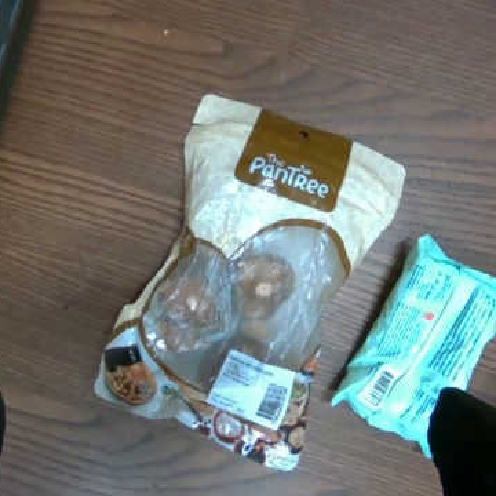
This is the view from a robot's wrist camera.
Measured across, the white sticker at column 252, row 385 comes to 5 cm.
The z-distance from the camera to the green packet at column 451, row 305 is 29 cm.
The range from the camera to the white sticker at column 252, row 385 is 28 cm.
